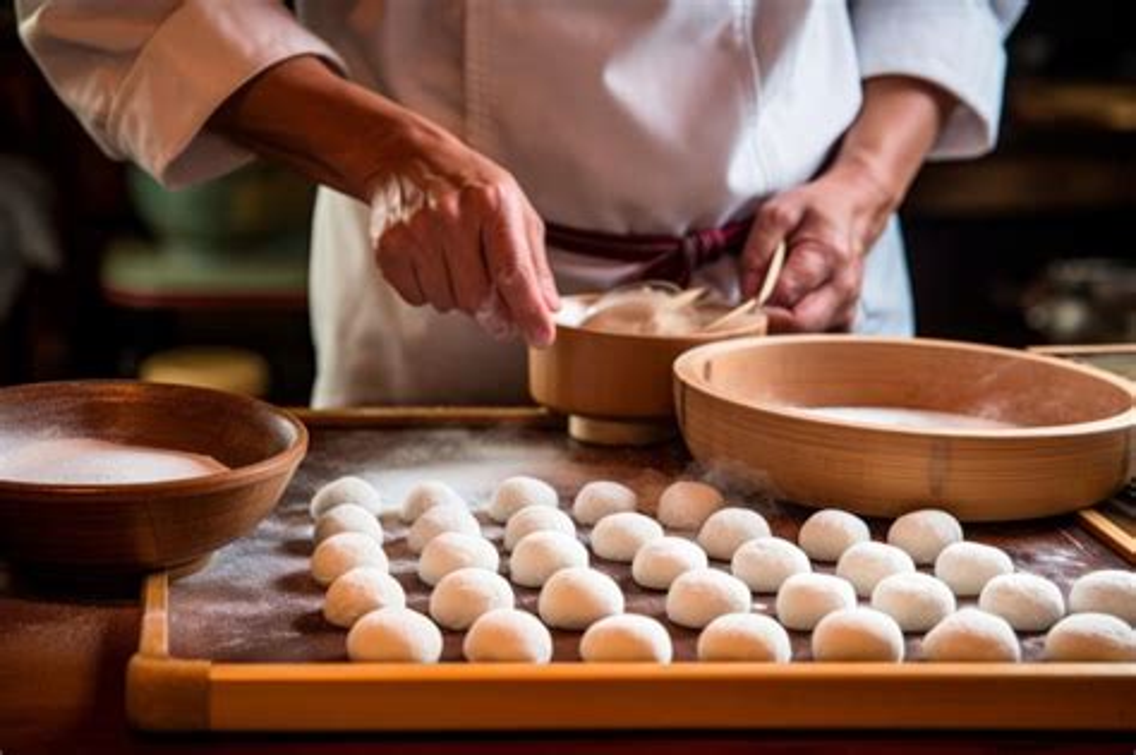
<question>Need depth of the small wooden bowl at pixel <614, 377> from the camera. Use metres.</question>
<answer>1.63 metres</answer>
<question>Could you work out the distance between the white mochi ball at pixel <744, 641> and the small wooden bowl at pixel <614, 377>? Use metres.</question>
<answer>0.39 metres</answer>
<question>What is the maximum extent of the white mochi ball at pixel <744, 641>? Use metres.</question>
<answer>0.04 metres</answer>
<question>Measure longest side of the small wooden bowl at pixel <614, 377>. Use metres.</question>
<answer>0.15 metres</answer>
